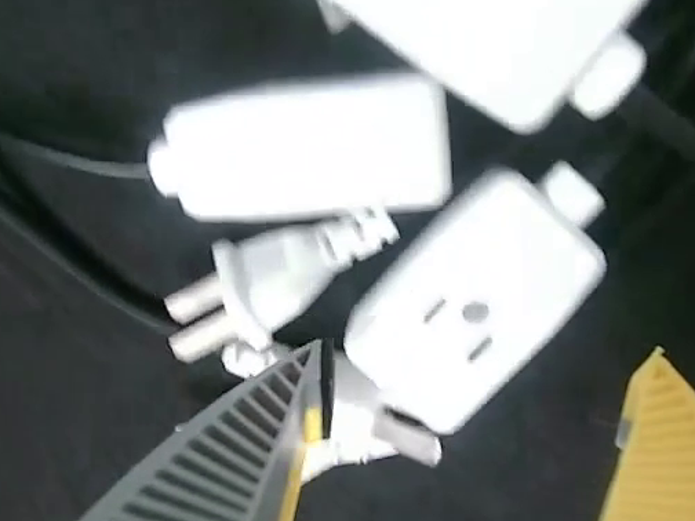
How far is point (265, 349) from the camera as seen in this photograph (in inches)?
5.92

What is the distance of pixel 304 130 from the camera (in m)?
0.109

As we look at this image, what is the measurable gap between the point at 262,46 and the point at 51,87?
0.048 meters

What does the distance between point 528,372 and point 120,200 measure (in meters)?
0.104

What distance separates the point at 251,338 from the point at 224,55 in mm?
59

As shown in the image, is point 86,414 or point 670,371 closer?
point 670,371

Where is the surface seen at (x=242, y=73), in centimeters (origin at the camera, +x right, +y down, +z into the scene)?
(-2.2, -3.9, 13.3)

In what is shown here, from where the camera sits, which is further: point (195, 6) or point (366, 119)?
point (195, 6)

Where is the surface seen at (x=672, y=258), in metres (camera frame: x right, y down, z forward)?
(0.071, 0.000, 0.136)

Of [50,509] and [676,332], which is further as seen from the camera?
[50,509]

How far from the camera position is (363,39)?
0.128 meters

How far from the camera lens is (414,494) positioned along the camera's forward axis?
16.4cm

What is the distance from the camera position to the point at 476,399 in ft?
0.426

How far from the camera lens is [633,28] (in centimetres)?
12.2

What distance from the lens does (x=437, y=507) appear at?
0.165m

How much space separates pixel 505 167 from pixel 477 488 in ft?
0.275

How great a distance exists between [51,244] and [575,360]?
127mm

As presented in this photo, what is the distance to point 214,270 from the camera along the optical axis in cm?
14.9

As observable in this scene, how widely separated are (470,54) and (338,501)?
0.120m

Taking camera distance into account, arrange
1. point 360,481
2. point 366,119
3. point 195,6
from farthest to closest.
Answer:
1. point 360,481
2. point 195,6
3. point 366,119

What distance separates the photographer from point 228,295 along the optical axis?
13.2 centimetres

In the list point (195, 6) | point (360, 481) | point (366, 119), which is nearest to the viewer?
point (366, 119)

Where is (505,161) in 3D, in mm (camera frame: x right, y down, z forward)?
(34, -21, 133)
